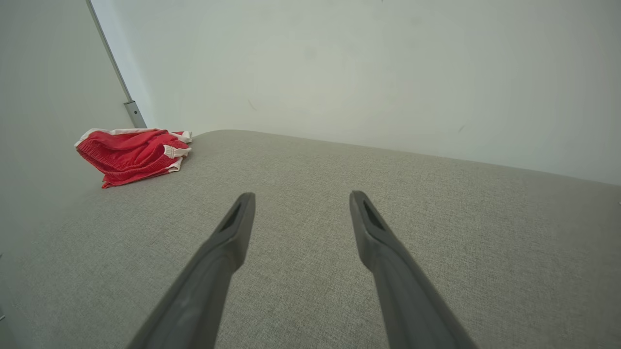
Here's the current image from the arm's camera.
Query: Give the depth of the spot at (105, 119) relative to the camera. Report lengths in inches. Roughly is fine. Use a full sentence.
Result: From where the picture was taken, the spot at (105, 119) is about 34 inches away.
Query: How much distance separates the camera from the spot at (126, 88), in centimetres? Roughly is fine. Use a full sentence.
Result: From the lens, the spot at (126, 88) is about 91 centimetres away.
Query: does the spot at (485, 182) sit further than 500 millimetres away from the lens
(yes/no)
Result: No.
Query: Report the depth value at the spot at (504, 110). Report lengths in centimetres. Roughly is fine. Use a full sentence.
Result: Measured from the camera, the spot at (504, 110) is 43 centimetres away.
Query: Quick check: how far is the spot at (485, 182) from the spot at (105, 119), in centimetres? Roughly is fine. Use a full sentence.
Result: In the real scene, the spot at (485, 182) and the spot at (105, 119) are separated by 115 centimetres, point to point.
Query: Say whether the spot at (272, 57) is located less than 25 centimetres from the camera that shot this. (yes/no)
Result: No.
